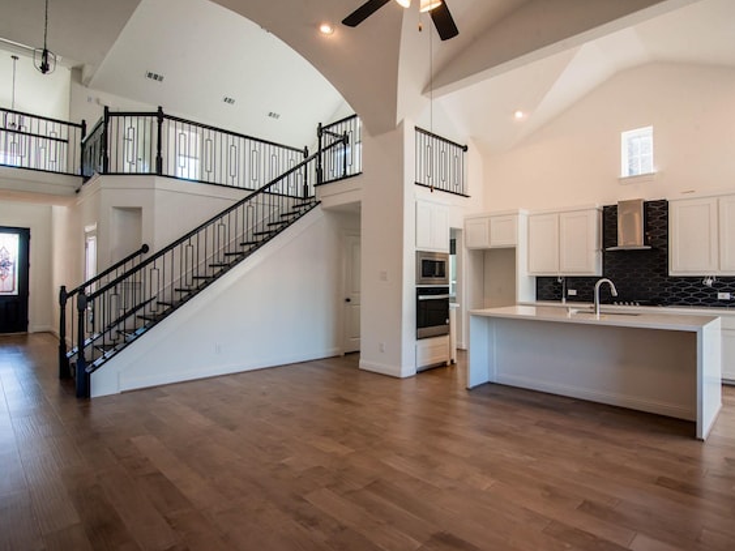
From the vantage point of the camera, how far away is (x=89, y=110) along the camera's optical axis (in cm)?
893

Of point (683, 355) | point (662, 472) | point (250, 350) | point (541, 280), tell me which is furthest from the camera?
point (541, 280)

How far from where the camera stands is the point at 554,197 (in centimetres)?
701

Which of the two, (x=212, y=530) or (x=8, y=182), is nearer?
(x=212, y=530)

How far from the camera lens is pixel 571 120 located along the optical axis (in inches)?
270

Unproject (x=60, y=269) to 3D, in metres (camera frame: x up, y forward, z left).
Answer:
(0.13, 9.56, 6.89)

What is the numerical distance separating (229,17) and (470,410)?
8.31 meters

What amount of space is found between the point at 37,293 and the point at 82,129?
446 cm

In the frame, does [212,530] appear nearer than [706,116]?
Yes

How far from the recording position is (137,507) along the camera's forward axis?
7.96 feet

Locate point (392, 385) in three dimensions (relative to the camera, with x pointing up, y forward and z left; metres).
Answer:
(-1.37, 5.06, -0.32)

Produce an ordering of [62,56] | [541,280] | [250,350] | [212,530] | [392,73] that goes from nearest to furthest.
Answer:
1. [212,530]
2. [392,73]
3. [250,350]
4. [541,280]
5. [62,56]

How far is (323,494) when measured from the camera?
2525mm

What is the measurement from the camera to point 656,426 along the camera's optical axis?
3.57 meters

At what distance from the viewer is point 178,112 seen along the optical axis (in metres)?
9.36

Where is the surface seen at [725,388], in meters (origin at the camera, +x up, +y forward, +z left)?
(-1.41, 4.88, -4.46)

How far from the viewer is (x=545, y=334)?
15.3ft

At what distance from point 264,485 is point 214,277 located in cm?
355

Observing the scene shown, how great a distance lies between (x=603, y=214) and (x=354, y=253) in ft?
13.6

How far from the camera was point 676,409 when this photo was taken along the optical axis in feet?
12.3

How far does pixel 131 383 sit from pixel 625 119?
7.92 metres

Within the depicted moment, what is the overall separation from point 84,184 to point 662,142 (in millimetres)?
9800

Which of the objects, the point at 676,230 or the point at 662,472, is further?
the point at 676,230
